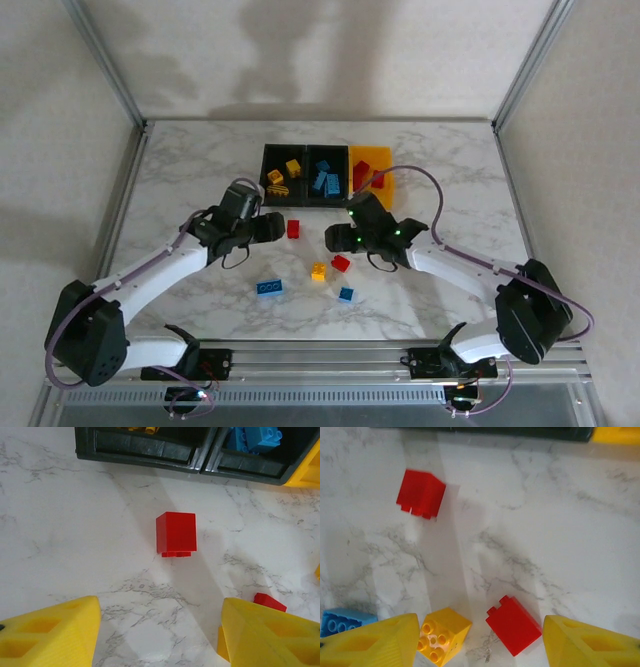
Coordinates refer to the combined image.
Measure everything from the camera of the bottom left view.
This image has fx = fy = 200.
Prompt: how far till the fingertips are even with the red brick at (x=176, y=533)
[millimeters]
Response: 101

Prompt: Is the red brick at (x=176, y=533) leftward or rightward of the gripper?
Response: right

